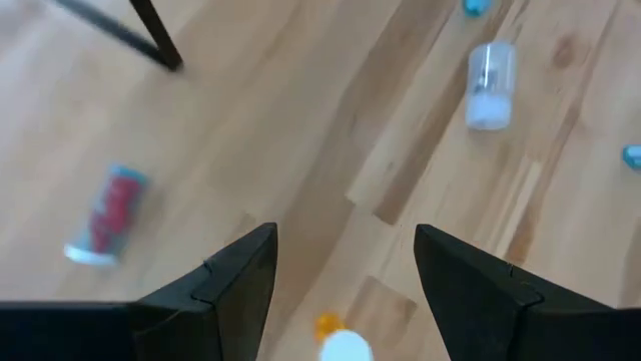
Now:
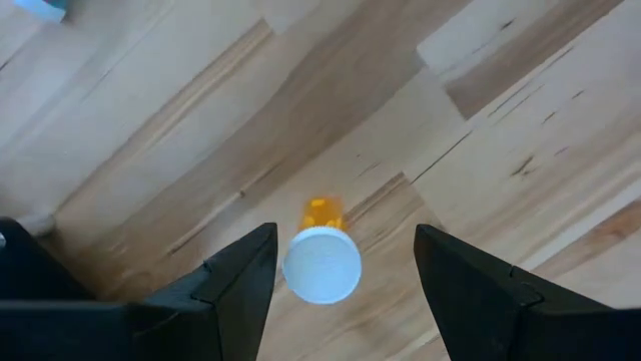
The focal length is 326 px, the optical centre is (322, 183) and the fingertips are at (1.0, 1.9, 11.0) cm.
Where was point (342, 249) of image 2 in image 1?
[355, 340]
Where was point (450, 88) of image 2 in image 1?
[376, 212]
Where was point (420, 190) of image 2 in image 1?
[385, 282]
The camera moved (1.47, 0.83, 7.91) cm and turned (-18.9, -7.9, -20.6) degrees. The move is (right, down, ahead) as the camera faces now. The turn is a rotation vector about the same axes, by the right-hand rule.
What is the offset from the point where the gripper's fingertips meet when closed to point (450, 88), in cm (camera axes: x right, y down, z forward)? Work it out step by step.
In image 1: (376, 212)
Lens distortion: small
Corrected for the turn = (376, 212) rotated by (18.9, 7.9, 20.6) degrees = (429, 131)
Disparity in y = 131 - 88 = 43 px
Pixels from centre = 131 - 183 = -52 px
Depth = (focal length * move down - pixels from centre * move ahead) / disparity = (326 * 0.83 - (-52) * 7.91) / 43 = (270.58 - (-411.32)) / 43 = 681.9 / 43 = 15.9 cm
Right of the camera = (x - centre x) * depth / focal length = (450 - 322) * 15.9 / 326 = 6.2 cm
Down from the camera = (y - centre y) * depth / focal length = (88 - 183) * 15.9 / 326 = -4.6 cm
Offset = (right, down, depth) - fingertips = (6.2, -4.6, 15.9) - (1.0, 1.9, 11.0) = (5.2, -6.5, 4.9) cm
Between the fingers? no
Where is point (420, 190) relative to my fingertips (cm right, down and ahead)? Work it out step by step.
In image 1: (385, 282)
Lens distortion: small
Corrected for the turn = (385, 282) rotated by (18.9, 7.9, 20.6) degrees = (408, 198)
Disparity in x = 408 - 420 = -12 px
Pixels from centre = 408 - 322 = 86 px
Depth = (focal length * move right - pixels from centre * move ahead) / disparity = (326 * 1.47 - 86 * 7.91) / (-12) = (479.22 - 680.26) / (-12) = -201.04 / (-12) = 16.8 cm
Right of the camera = (x - centre x) * depth / focal length = (420 - 322) * 16.8 / 326 = 5.1 cm
Down from the camera = (y - centre y) * depth / focal length = (190 - 183) * 16.8 / 326 = 0.4 cm
Offset = (right, down, depth) - fingertips = (5.1, 0.4, 16.8) - (1.0, 1.9, 11.0) = (4.1, -1.5, 5.8) cm
Between the fingers? no
